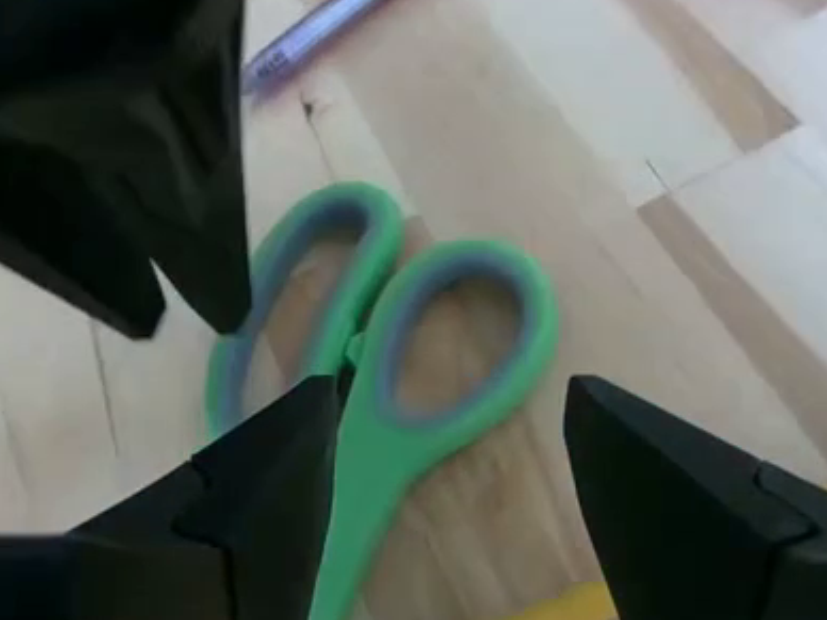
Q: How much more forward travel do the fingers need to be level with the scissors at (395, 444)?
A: ~26 mm
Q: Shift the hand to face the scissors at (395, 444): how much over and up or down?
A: left: 10 mm; down: 23 mm
